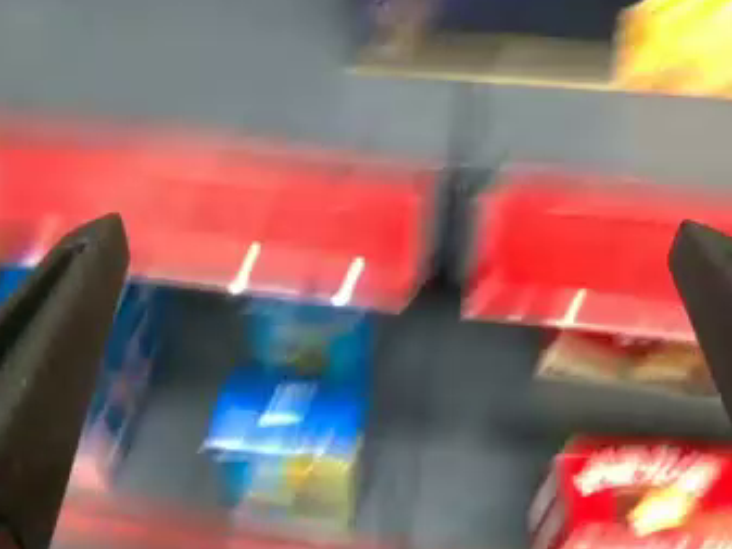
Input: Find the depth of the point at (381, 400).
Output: 21.9 inches.
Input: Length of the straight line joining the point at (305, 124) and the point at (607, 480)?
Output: 12.4 inches.
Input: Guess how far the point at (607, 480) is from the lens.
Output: 16.9 inches.
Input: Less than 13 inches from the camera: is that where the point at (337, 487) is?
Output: No.
